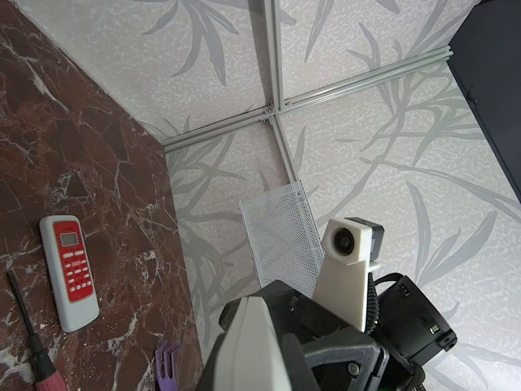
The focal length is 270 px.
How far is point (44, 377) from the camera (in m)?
0.273
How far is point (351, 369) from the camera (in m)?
0.180
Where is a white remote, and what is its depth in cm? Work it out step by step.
Pixel: (73, 283)
Endpoints: (58, 215), (82, 326)
Size in the image = √((82 - 58)² + (326 - 215)²) = 114 px
True size ≈ 13.4 cm
Distance from the camera = focal length × true size / size in the image = 270 × 13.4 / 114 = 31.7 cm
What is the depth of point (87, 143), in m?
0.468
